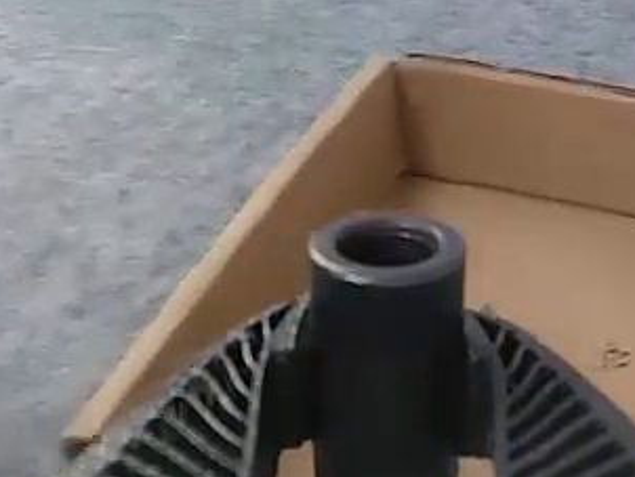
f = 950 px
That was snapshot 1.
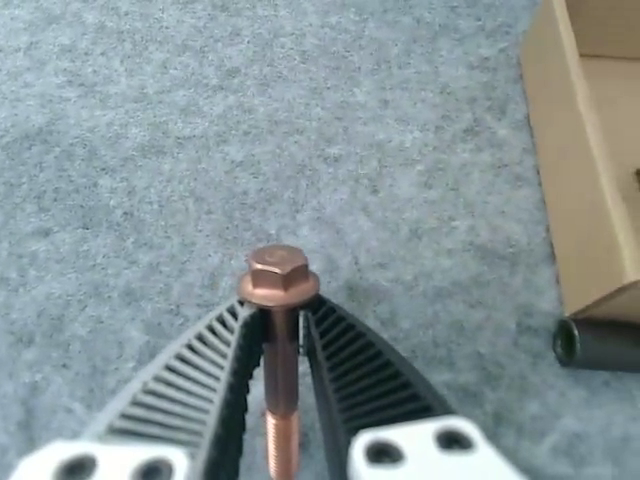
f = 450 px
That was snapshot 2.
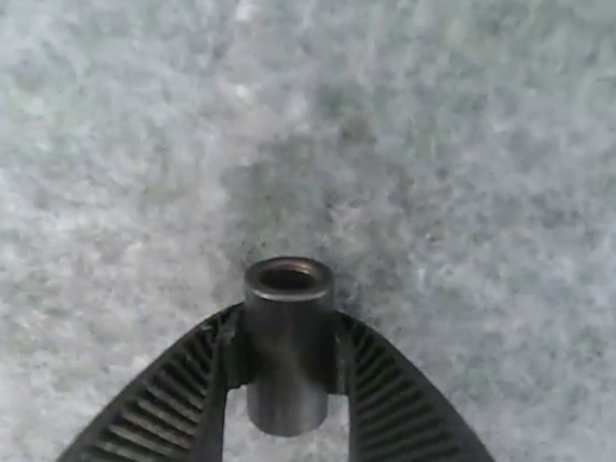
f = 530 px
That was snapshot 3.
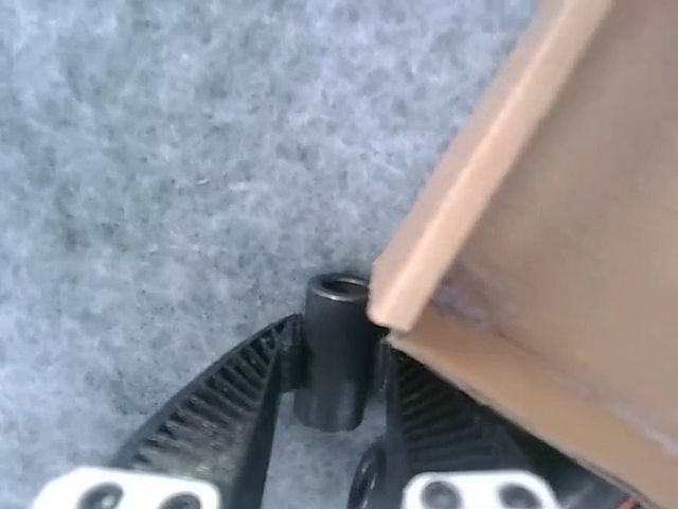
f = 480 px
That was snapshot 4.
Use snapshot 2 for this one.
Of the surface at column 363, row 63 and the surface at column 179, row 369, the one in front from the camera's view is the surface at column 179, row 369.
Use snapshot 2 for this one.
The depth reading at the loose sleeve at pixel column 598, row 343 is 15.1 cm.
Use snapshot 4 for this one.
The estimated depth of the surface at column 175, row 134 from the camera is 14.0 cm.
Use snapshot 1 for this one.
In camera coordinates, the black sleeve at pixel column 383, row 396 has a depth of 11.4 cm.
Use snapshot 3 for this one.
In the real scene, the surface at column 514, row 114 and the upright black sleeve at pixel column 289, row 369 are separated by 7.1 cm, point to point.
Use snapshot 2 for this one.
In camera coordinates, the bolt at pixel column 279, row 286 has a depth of 11.6 cm.
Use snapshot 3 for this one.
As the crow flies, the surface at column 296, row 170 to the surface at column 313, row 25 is 2.9 cm.
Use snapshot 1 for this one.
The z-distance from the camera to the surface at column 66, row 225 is 31.4 cm.
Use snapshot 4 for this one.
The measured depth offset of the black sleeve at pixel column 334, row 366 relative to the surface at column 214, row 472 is 4.5 cm.
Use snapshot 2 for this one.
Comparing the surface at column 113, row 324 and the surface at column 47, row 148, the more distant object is the surface at column 47, row 148.
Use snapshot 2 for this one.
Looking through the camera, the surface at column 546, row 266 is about 17.6 cm away.
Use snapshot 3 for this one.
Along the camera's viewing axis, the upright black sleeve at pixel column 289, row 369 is 10.9 cm out.
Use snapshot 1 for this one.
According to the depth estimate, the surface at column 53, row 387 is 26.1 cm from the camera.
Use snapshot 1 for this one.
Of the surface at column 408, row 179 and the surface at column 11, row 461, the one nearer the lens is the surface at column 11, row 461.
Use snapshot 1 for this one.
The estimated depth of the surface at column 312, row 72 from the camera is 39.2 cm.
